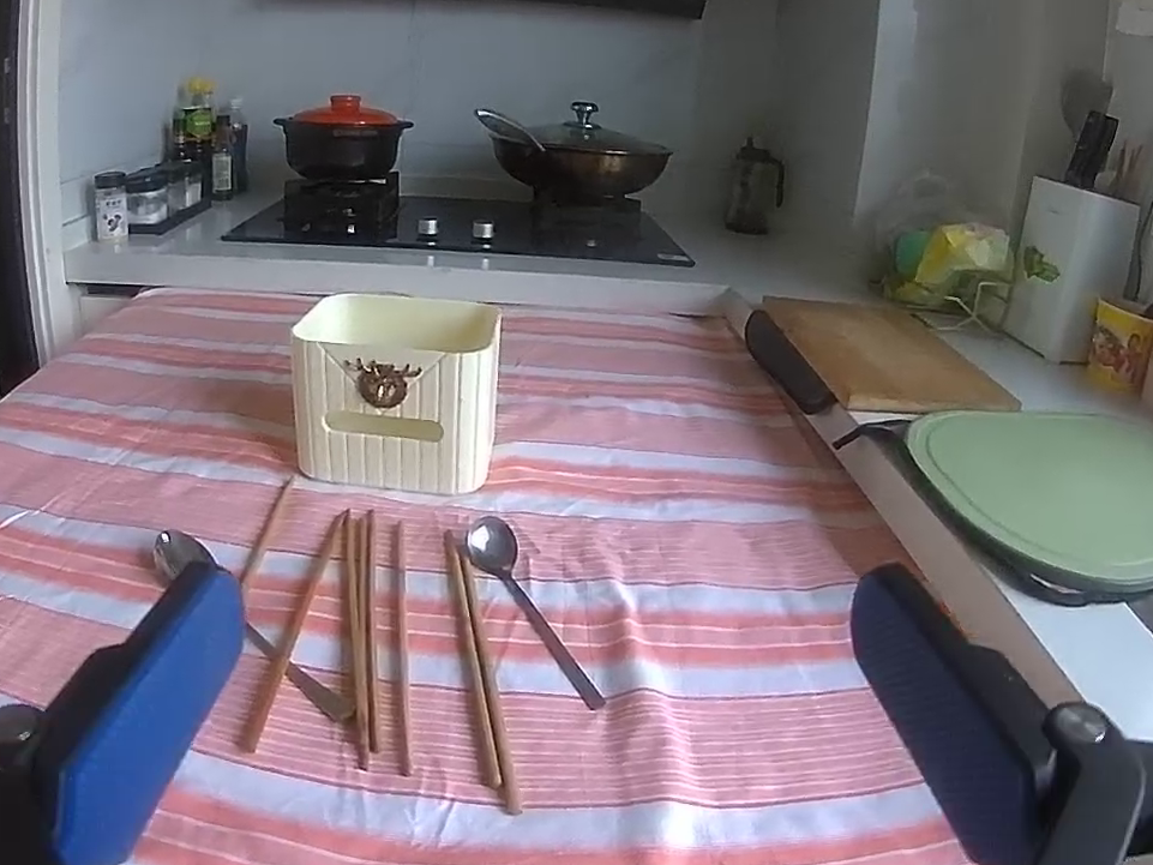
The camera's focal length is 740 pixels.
(1) To slide the green board @ (1094, 505) toward the centre of the photo, which side of it should you push on, right or left?
Solution: right
(2) If something struck the cream utensil box @ (394, 380) on its left as seen in the photo, would the cream utensil box @ (394, 380) move toward the middle or the edge of the frame?
Solution: the middle
